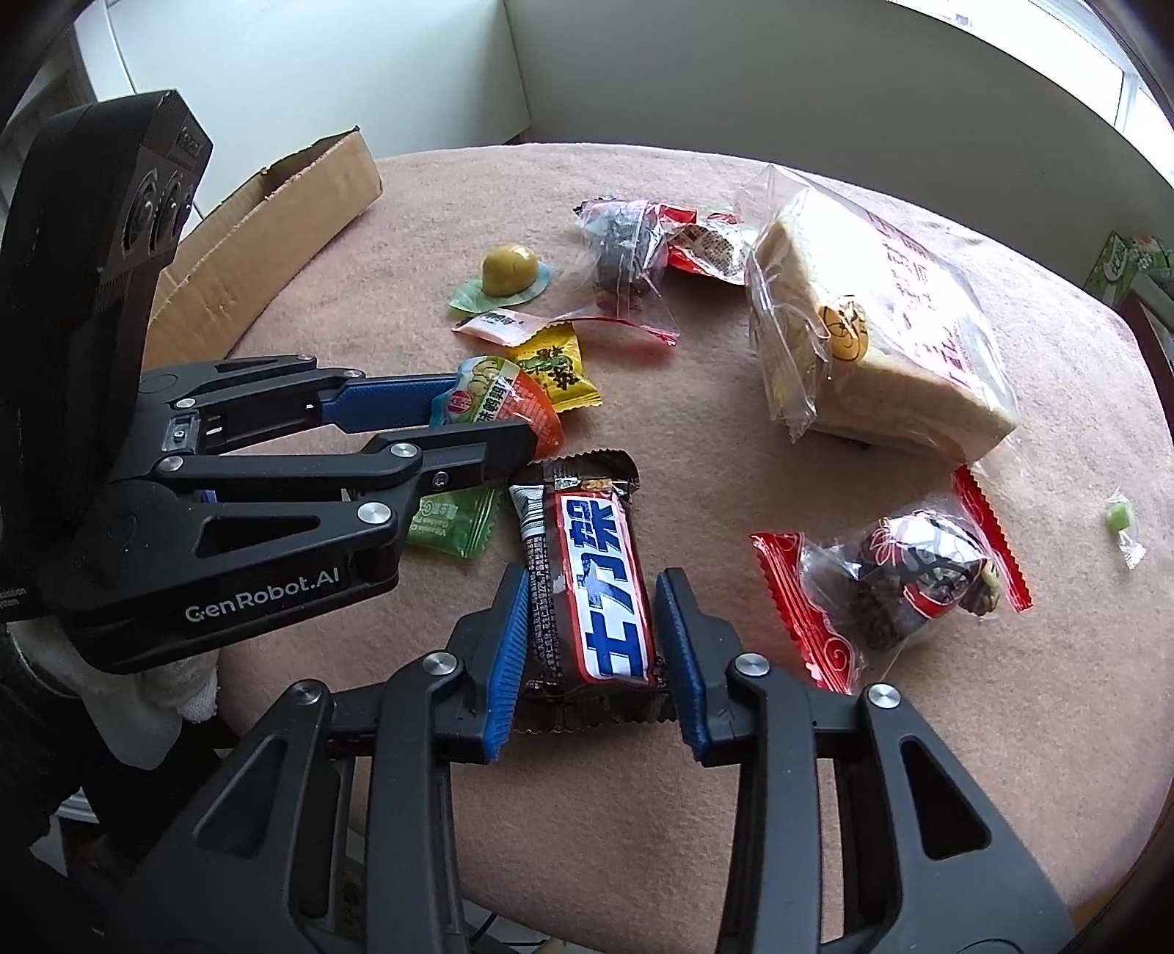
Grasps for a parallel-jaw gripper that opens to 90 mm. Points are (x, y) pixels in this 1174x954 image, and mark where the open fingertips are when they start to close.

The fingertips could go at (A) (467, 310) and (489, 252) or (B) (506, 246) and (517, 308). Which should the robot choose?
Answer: B

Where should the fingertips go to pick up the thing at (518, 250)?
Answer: [[471, 275], [548, 281]]

